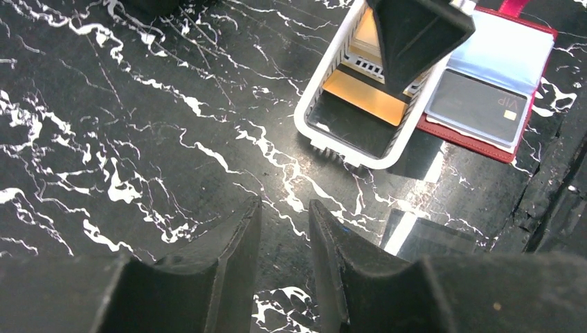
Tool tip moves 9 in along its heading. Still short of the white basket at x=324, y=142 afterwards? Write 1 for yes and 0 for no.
0

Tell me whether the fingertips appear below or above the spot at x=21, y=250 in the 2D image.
above

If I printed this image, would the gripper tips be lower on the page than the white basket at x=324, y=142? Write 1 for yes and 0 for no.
1

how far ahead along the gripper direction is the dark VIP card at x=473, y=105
6.4 in

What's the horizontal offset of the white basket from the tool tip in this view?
1.5 in to the right

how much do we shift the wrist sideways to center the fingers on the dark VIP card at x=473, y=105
7.6 in to the right

